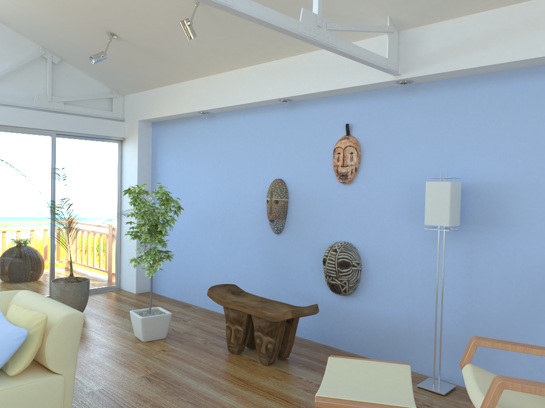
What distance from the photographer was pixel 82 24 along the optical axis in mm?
4656

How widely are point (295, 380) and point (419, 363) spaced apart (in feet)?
3.17

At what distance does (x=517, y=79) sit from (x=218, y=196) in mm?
3123

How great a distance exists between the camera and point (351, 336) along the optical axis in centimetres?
400

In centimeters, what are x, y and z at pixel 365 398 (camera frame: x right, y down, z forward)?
(43, 89, 216)

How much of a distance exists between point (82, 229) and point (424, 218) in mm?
4335

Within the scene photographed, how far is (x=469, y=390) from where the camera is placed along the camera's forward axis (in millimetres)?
2269

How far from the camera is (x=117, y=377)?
3.36m

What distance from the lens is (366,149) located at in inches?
153

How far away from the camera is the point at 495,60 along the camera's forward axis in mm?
2994

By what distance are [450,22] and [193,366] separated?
3.10 m

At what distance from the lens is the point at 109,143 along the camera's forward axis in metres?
6.13

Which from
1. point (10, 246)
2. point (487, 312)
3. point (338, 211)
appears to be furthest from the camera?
point (10, 246)

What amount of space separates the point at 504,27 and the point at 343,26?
102 cm

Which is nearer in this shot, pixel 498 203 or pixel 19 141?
pixel 498 203

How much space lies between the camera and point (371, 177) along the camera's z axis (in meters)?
3.86

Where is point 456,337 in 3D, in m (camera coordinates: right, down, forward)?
(1.32, 0.96, 3.38)

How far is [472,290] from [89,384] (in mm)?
2735

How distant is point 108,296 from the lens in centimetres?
582

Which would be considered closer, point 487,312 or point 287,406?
point 287,406

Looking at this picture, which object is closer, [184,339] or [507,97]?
[507,97]

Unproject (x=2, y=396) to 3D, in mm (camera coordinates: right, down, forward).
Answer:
(-1356, 971, 2375)

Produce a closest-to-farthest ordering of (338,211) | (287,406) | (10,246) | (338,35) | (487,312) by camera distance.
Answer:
(287,406)
(487,312)
(338,35)
(338,211)
(10,246)
